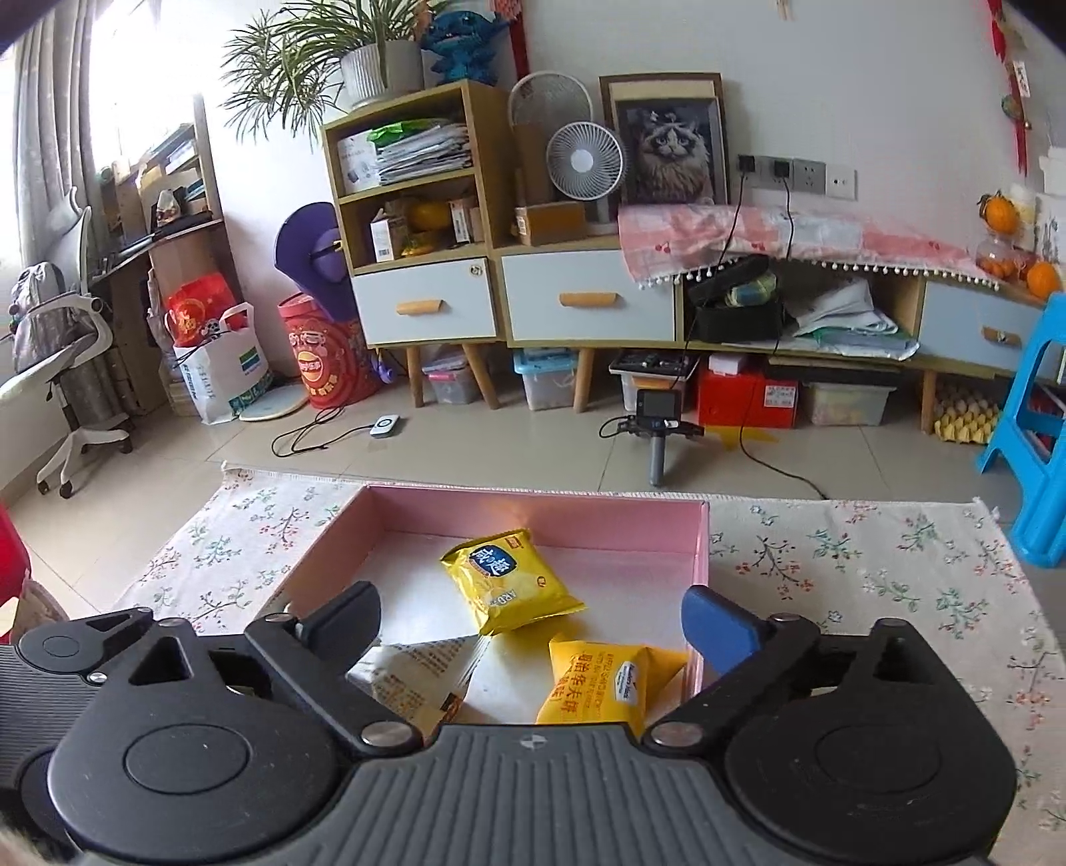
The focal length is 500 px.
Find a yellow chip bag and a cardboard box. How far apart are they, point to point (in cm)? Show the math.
Yellow chip bag: pixel (508, 587), depth ≈ 28.6 cm
Cardboard box: pixel (560, 220), depth ≈ 95.1 cm
Gap in the image plane ≈ 60.0 cm
Depth gap = 95.1 - 28.6 = 66.5 cm
Total distance = √(gap in the image plane² + depth gap²) = √(60.0² + 66.5²) = 89.6 cm
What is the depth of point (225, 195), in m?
1.350
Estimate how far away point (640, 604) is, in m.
0.296
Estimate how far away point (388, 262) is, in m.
1.085
